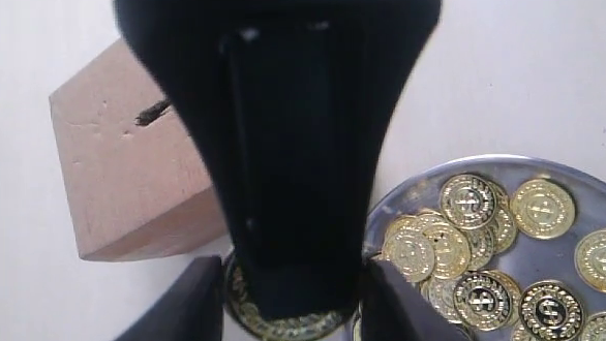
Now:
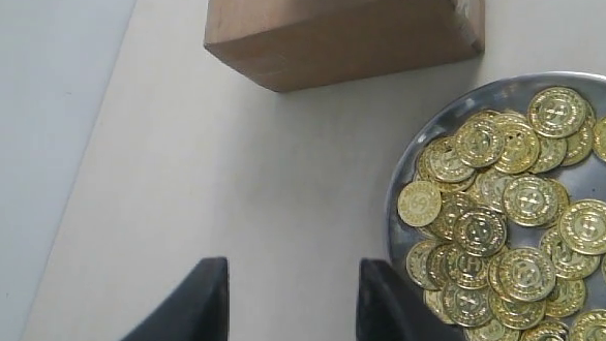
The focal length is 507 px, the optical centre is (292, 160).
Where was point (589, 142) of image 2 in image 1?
[512, 222]
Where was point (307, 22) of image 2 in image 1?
[184, 204]
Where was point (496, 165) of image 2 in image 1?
[435, 274]
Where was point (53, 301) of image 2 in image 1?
out of view
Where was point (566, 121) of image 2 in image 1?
[481, 208]
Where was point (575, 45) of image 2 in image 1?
[456, 127]
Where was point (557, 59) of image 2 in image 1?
[445, 145]
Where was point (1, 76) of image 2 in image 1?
out of view
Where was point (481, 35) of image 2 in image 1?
hidden
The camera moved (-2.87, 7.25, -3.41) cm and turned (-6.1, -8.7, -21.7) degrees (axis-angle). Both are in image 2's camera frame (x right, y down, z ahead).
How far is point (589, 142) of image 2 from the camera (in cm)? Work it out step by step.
In image 1: (512, 222)
Lens distortion: small
With the camera's turn undone = (512, 222) rotated by (6.1, 8.7, 21.7) degrees = (572, 268)
Shift in y = 268 - 142 = 126 px
Pixels from centre = 268 - 160 = 108 px
Depth = (focal length × move down - pixels from centre × move ahead) / shift = (507 × 7.25 - 108 × (-3.41)) / 126 = (3675.75 - (-368.28)) / 126 = 4044.03 / 126 = 32.1 cm
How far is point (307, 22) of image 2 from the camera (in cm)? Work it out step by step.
In image 1: (184, 204)
Lens distortion: small
With the camera's turn undone = (184, 204) rotated by (6.1, 8.7, 21.7) degrees = (262, 123)
Shift in y = 123 - 22 = 101 px
Pixels from centre = 123 - 160 = -37 px
Depth = (focal length × move down - pixels from centre × move ahead) / shift = (507 × 7.25 - (-37) × (-3.41)) / 101 = (3675.75 - 126.17) / 101 = 3549.58 / 101 = 35.1 cm
